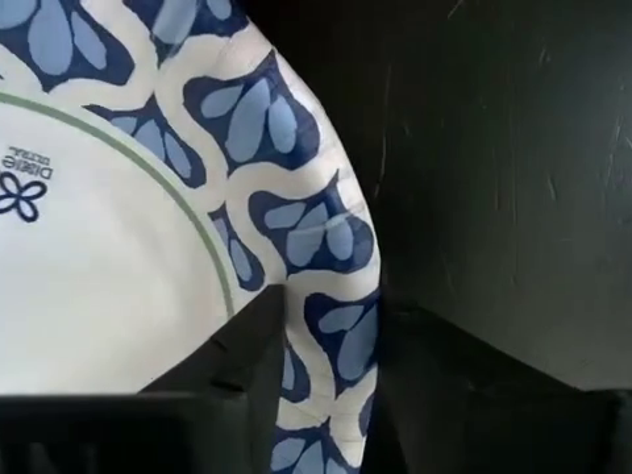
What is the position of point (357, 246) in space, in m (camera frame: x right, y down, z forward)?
(0.009, 0.002, 0.099)

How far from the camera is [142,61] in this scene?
0.330 feet

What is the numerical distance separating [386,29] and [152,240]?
8.8 centimetres

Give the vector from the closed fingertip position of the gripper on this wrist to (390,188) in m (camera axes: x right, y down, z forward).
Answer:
(0.016, -0.033, 0.017)

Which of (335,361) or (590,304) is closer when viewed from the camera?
(335,361)

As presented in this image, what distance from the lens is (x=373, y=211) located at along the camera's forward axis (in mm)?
127

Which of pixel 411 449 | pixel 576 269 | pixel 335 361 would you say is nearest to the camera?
pixel 411 449

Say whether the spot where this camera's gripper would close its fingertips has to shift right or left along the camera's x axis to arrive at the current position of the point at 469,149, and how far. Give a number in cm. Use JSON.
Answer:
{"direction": "right", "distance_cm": 3.9}

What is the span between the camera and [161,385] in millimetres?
60

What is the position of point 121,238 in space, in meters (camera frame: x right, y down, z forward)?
(-0.055, 0.001, 0.119)

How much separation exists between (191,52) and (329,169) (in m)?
0.041

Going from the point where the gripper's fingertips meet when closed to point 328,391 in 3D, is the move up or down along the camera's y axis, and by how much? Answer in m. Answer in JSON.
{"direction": "down", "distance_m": 0.021}

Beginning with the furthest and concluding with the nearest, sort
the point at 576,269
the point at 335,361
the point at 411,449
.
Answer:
the point at 576,269
the point at 335,361
the point at 411,449

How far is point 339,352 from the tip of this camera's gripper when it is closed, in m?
0.010

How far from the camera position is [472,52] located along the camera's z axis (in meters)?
0.123

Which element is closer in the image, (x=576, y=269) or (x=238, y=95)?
(x=238, y=95)

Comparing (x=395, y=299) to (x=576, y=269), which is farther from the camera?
(x=576, y=269)

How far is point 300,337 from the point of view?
110 millimetres

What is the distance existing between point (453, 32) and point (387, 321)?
84 millimetres

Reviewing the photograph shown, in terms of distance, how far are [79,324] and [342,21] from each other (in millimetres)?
113

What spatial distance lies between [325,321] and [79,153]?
0.257 feet

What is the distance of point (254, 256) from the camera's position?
0.114 meters

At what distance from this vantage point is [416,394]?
0.079m

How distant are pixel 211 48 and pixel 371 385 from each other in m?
0.088

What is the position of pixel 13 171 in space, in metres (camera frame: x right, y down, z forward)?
(-0.080, -0.017, 0.110)

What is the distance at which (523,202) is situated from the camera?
0.437 feet

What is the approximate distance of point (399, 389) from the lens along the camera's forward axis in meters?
0.087
